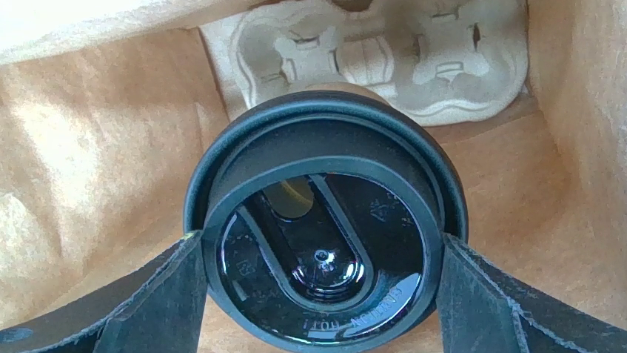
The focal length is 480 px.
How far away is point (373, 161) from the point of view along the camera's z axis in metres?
0.12

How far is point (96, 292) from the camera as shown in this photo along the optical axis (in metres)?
0.10

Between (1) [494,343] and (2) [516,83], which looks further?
(2) [516,83]

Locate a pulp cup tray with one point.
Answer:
(380, 44)

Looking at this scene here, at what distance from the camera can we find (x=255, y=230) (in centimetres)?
13.8

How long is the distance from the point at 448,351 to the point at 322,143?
6.6 cm

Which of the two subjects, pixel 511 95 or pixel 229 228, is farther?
pixel 511 95

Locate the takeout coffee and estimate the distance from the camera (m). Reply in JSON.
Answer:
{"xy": [327, 222], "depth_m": 0.140}

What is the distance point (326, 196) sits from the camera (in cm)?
13.4

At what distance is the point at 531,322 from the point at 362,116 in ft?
0.24

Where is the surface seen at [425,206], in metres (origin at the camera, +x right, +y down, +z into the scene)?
(0.030, 0.008, 0.127)

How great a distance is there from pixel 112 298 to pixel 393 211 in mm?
76

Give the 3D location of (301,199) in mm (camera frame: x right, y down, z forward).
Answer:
(-3, 7, 139)

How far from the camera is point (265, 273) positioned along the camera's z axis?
0.474 feet

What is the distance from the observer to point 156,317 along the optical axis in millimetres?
99

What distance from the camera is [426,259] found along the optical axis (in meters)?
0.14

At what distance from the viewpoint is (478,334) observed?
104 mm

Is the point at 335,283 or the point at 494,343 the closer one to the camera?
the point at 494,343

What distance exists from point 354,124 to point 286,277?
49 mm
